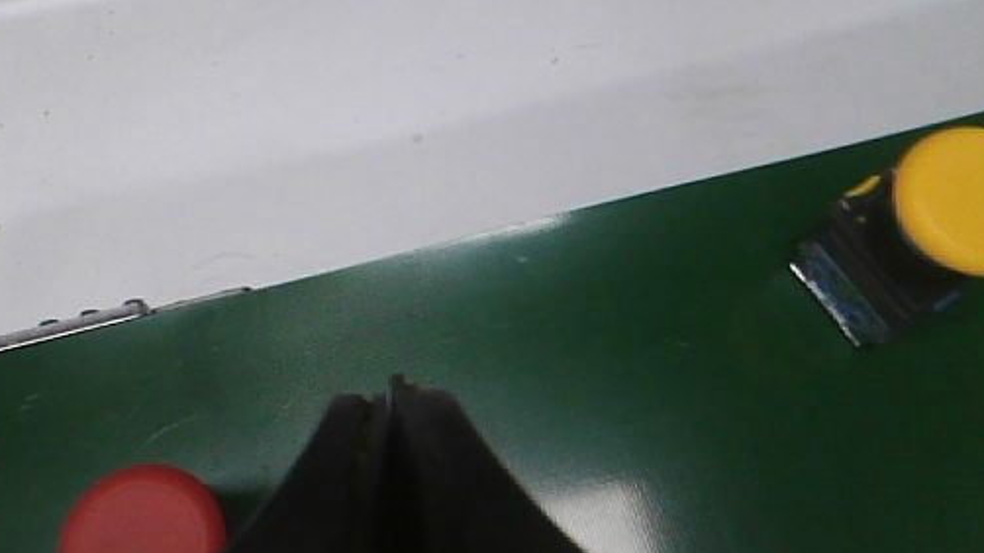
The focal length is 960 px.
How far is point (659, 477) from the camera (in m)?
0.283
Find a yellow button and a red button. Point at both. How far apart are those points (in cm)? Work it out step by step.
Yellow button: at (951, 193), depth: about 24.2 cm
Red button: at (144, 530), depth: about 22.7 cm
Gap in the image plane: about 21.2 cm
Depth gap = 24.2 - 22.7 = 1.5 cm
Total distance = sqrt(gap in the image plane^2 + depth gap^2) = sqrt(21.2^2 + 1.5^2) = 21.3 cm
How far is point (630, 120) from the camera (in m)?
0.396
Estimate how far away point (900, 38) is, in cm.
40.1
